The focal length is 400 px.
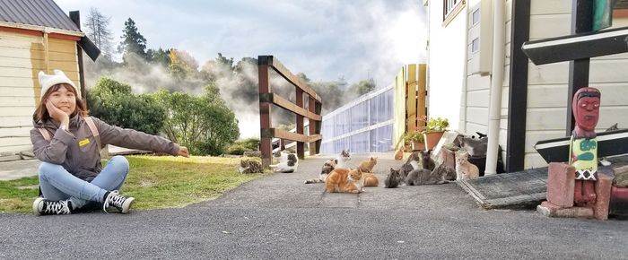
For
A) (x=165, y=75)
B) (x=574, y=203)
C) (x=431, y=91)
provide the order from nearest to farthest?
(x=574, y=203)
(x=431, y=91)
(x=165, y=75)

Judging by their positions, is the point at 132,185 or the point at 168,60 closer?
the point at 132,185

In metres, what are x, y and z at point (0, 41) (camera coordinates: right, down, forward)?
(-4.75, -1.34, 6.08)

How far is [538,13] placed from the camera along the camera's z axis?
3.00 metres

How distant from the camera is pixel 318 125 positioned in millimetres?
8359

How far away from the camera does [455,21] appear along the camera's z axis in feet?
17.7

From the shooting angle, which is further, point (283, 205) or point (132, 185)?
point (132, 185)

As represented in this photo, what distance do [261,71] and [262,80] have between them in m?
0.10

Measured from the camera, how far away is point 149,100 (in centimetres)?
980

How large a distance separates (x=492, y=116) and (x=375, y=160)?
1519 millimetres

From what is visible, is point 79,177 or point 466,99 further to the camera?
point 466,99

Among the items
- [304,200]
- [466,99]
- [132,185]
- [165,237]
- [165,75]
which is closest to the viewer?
[165,237]

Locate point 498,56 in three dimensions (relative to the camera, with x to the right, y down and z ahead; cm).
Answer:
(149, -60, 324)

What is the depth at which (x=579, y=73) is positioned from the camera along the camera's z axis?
2240mm

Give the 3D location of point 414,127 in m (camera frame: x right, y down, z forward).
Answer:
(1.89, -0.04, 7.57)

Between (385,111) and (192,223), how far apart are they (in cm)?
835

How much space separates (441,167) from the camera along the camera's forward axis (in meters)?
3.29

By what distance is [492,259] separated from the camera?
4.96 feet

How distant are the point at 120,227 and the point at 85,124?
86 centimetres

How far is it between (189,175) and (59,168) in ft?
5.62

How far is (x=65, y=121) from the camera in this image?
2.33 m

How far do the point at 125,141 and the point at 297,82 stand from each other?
3.59 m

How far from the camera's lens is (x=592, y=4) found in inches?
87.9
